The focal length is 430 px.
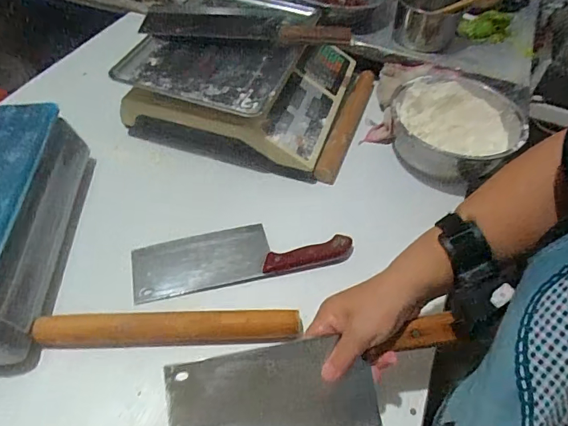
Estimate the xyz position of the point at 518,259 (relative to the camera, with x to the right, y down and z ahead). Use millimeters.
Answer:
(205, 41, 380)

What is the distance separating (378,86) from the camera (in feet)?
2.702

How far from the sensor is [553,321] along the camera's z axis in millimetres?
252

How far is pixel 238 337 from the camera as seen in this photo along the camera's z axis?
19.42 inches

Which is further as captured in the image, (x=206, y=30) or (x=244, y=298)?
(x=206, y=30)

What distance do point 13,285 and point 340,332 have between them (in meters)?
0.342

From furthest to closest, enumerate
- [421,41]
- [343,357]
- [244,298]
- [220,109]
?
[421,41] > [220,109] > [244,298] > [343,357]

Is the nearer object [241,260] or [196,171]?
[241,260]

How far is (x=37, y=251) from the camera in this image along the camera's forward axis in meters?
0.498

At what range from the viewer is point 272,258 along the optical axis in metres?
0.562

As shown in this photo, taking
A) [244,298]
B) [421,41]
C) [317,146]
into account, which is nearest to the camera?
[244,298]

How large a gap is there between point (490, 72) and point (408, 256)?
0.558m

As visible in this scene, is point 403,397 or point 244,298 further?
point 244,298

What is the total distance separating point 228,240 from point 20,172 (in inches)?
10.25

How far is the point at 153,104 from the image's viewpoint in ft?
2.151

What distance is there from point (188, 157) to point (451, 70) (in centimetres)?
48.7

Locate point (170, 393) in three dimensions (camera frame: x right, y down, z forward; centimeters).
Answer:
(-10.1, 16.1, 38.6)

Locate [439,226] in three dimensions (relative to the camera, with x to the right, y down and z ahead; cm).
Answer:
(14.7, 1.3, 40.9)

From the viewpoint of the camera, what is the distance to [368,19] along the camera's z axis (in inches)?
32.88

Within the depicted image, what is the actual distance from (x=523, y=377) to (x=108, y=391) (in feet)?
1.293

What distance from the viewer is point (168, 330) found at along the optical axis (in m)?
0.491

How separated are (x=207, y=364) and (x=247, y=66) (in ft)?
1.531

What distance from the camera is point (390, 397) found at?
1.546 feet
